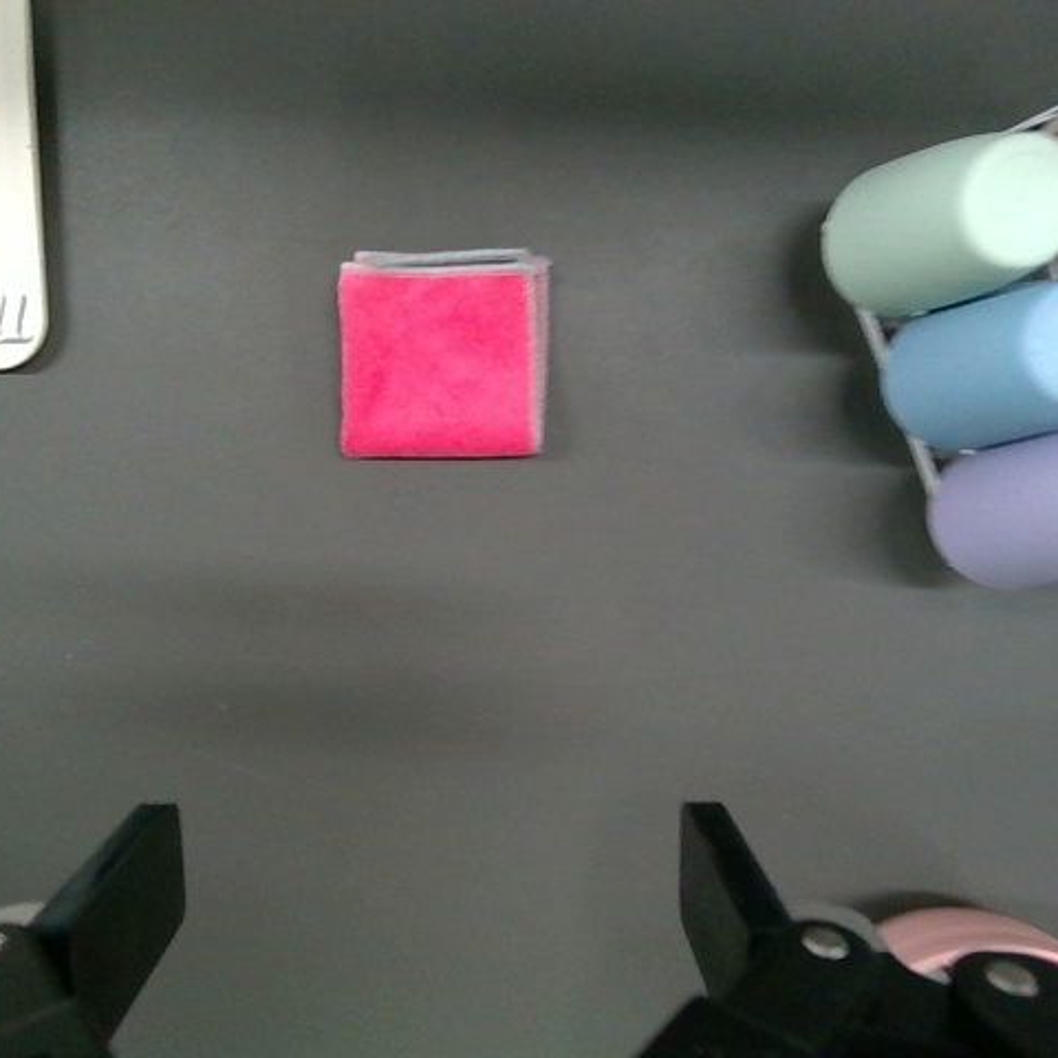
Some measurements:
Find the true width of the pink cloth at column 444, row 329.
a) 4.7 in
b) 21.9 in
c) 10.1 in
a)
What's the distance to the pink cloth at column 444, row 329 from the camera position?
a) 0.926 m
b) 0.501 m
b)
